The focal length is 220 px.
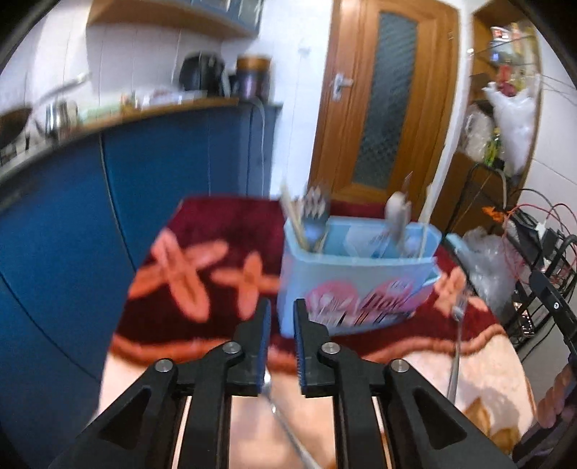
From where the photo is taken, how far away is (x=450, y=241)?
54.8cm

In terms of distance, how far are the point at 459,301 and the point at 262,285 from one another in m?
0.330

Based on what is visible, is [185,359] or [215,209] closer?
[185,359]

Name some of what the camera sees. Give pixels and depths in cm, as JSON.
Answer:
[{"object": "red floral cloth", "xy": [216, 260], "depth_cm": 31.1}, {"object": "metal utensil handle", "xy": [289, 429], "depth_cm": 14.7}, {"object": "light blue utensil box", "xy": [357, 274], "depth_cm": 17.6}]

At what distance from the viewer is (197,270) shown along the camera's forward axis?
290 millimetres

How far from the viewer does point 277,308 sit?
0.261m

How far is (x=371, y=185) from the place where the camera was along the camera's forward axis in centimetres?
139.2

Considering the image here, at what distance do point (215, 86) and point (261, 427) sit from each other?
124.9 cm

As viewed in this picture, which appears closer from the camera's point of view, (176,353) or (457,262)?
(176,353)

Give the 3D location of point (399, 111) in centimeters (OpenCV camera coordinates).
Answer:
(71.4, -83.7, 105.0)

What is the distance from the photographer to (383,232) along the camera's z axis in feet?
0.760

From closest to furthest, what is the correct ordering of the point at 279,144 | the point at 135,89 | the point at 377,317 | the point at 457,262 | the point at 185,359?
the point at 185,359
the point at 377,317
the point at 457,262
the point at 135,89
the point at 279,144

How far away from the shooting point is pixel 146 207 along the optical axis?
0.597 meters

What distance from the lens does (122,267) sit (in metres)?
0.559

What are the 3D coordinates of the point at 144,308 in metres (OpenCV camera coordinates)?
(-0.170, 0.075, 0.227)

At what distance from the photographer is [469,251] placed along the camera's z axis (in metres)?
0.481

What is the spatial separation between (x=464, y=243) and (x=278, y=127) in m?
1.332

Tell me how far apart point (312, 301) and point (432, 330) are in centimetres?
19.4
